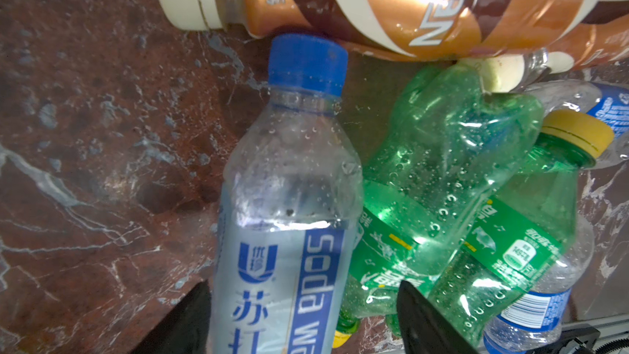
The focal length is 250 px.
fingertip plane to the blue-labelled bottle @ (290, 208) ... 0.8 centimetres
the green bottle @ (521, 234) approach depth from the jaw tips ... 3.4 centimetres
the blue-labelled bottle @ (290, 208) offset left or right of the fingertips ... 0.3 centimetres left
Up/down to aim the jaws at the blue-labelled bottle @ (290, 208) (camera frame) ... Up
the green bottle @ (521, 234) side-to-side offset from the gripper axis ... 11.4 centimetres right
